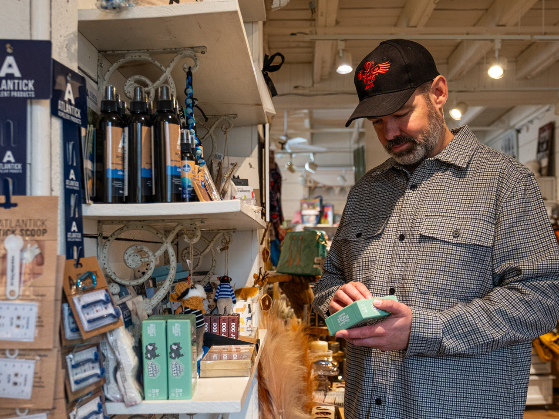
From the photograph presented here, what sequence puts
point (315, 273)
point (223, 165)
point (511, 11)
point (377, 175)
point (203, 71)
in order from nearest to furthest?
1. point (203, 71)
2. point (377, 175)
3. point (223, 165)
4. point (315, 273)
5. point (511, 11)

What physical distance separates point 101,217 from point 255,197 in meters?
1.10

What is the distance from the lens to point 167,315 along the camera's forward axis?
44.1 inches

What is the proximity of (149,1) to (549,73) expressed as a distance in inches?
217

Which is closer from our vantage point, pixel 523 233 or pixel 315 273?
pixel 523 233

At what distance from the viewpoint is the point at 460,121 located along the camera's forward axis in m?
8.05

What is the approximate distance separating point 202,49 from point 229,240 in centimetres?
90

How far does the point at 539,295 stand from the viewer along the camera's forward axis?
1256mm

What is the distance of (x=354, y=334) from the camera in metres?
1.24

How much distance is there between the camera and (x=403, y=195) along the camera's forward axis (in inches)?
61.5

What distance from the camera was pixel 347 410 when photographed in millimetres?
1620

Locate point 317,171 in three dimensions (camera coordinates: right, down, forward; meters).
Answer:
(0.82, -0.84, 10.93)

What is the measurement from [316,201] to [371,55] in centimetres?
563

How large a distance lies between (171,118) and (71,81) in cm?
22

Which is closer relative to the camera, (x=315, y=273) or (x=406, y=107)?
(x=406, y=107)

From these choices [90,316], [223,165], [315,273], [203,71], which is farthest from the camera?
[315,273]

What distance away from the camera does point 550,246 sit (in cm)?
127

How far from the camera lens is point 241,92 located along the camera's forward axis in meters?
1.70

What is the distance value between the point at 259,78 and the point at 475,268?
107cm

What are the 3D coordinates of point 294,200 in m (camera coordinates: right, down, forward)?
(0.32, -0.19, 10.80)

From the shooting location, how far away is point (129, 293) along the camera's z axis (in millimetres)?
1278

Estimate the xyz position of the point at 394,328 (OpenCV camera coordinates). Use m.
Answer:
(0.29, 0.30, 1.24)
